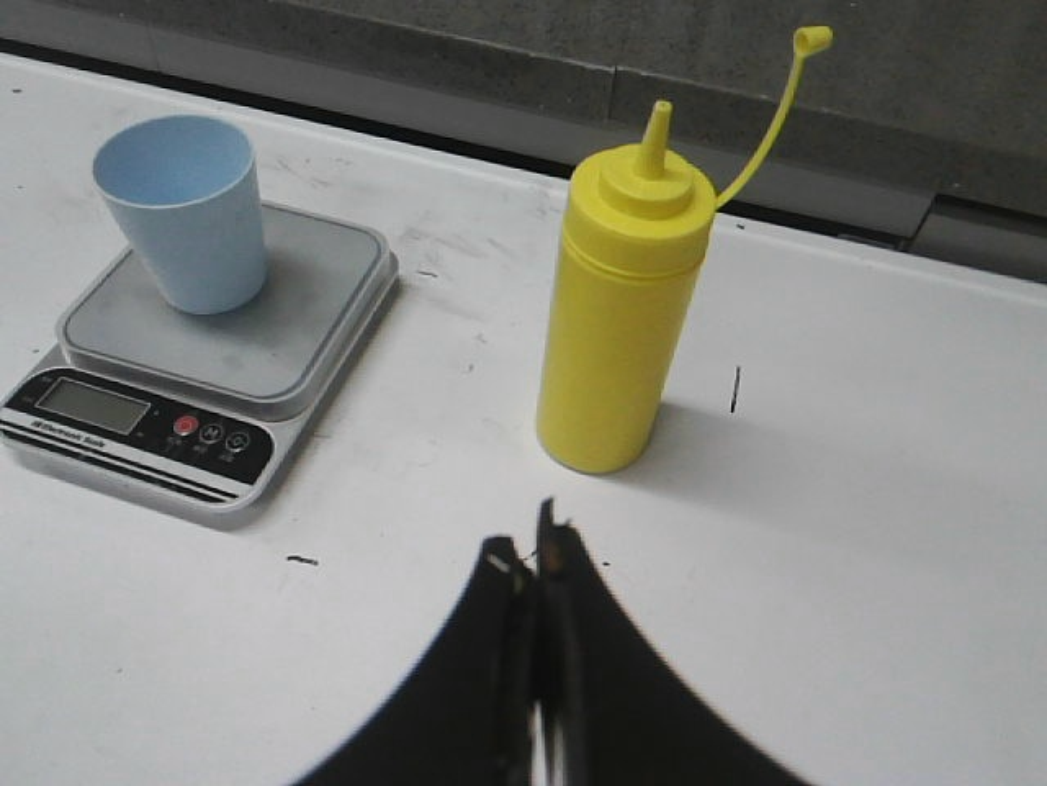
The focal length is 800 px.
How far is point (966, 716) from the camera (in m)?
0.361
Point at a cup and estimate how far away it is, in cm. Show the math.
Location: (175, 179)
Edges: (131, 242), (255, 180)
Span in pixels = √((255 - 131)² + (242 - 180)²) = 139 px
Real span ≈ 6.7 cm
Depth = focal length × real span / span in pixels = 800 × 6.7 / 139 = 38.6 cm
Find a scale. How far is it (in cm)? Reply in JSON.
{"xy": [166, 408], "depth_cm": 41.7}
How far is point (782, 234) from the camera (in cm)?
57.9
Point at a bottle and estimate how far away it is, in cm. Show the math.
Location: (642, 205)
Edges: (570, 188), (704, 250)
Span in pixels = √((704 - 570)² + (250 - 188)²) = 148 px
Real span ≈ 6.0 cm
Depth = focal length × real span / span in pixels = 800 × 6.0 / 148 = 32.4 cm
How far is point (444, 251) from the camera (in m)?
0.546
